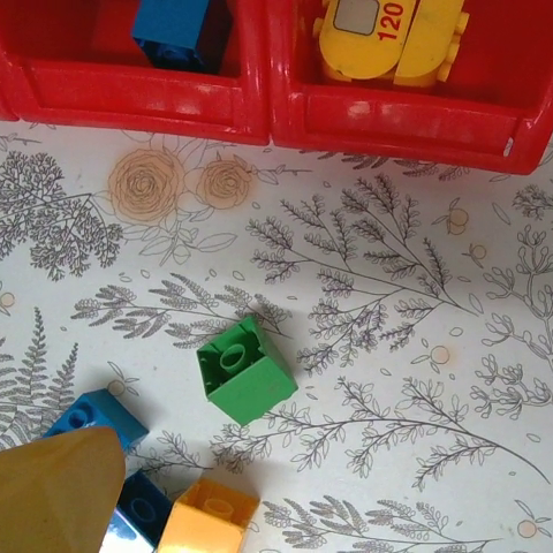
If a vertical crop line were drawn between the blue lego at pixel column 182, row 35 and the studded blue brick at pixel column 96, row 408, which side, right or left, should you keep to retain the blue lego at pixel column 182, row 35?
right

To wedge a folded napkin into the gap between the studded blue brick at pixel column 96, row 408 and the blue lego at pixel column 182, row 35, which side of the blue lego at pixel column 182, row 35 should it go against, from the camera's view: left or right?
left

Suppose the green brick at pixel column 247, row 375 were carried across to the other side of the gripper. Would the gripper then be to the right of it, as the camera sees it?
no

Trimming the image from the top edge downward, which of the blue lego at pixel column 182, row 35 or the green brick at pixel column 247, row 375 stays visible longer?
the green brick

